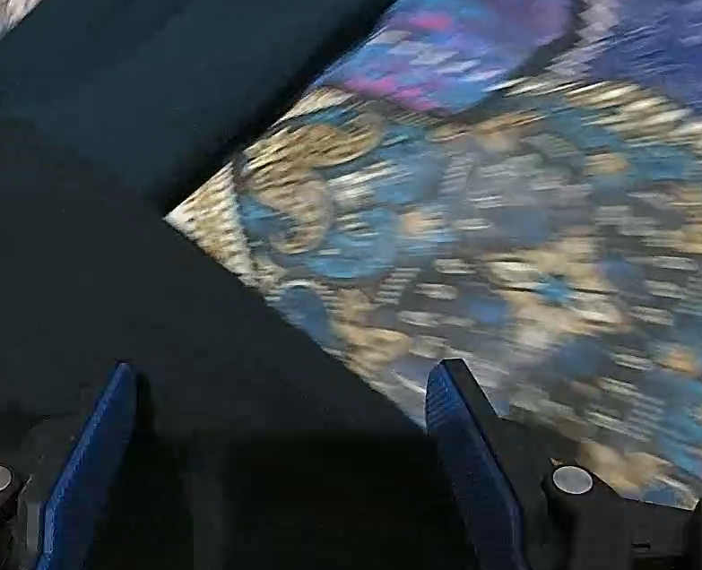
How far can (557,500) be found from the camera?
0.074m

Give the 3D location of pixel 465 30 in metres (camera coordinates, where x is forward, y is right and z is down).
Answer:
(0.220, 0.053, -0.109)

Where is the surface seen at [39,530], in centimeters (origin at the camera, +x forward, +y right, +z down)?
(6.1, -4.1, 3.5)

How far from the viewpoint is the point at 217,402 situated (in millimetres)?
127

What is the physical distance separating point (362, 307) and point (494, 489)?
0.245 ft

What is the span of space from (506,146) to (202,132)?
10.0cm

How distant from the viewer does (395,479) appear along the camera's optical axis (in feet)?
0.385

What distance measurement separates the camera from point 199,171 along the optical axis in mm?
170

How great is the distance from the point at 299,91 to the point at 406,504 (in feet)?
0.473

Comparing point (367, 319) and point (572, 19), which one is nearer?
point (367, 319)

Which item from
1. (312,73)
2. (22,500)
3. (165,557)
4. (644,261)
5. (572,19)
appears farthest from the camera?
(572,19)

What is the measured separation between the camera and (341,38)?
213 mm

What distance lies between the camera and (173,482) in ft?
0.375

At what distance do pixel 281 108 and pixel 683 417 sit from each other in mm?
162

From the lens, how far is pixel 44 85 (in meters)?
0.238

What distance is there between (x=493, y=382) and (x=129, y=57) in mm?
205

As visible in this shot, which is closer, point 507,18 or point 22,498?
point 22,498

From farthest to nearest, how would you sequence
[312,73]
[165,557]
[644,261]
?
[312,73] > [644,261] > [165,557]

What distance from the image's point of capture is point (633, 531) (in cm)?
7.1

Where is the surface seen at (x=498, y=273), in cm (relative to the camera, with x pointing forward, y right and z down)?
(14.5, 4.0, -0.3)

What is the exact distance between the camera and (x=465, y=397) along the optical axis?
100 millimetres

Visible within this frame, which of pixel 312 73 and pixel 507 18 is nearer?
pixel 312 73
